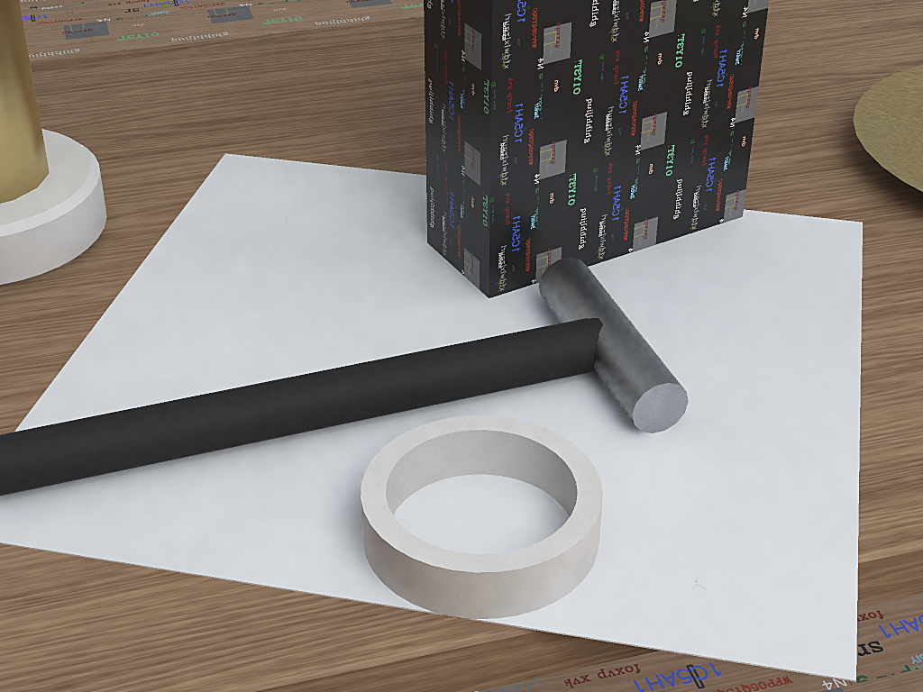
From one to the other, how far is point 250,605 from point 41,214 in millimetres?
275

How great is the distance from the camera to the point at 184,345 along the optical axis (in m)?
0.72

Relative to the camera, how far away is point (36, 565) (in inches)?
23.61

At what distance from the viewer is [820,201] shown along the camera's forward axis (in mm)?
841

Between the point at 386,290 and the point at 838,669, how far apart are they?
31.1cm

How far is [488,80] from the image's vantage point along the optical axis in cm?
69.2

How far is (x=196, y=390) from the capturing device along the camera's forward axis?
69.4cm

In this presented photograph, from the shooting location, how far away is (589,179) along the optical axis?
75.1cm

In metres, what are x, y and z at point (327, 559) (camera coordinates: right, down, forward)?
(-0.053, 0.085, 0.602)

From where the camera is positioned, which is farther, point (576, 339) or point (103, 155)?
point (103, 155)

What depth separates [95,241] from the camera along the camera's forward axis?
2.616ft

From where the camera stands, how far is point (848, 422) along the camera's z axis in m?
0.68

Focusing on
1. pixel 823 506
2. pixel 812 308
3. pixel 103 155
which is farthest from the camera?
pixel 103 155

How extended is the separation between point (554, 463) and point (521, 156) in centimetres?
17.1

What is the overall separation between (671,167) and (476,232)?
0.362 ft

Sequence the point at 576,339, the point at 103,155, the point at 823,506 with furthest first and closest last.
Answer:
the point at 103,155
the point at 576,339
the point at 823,506

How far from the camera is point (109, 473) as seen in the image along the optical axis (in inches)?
25.41

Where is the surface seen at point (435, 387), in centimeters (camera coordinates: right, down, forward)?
(-1.1, 1.9, 66.9)

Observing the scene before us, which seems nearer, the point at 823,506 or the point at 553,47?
the point at 823,506

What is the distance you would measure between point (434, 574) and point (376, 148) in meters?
0.39

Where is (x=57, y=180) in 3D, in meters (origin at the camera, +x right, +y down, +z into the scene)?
(-0.210, -0.086, 0.787)

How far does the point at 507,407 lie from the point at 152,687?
0.698 feet

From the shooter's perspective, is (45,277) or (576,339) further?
(45,277)
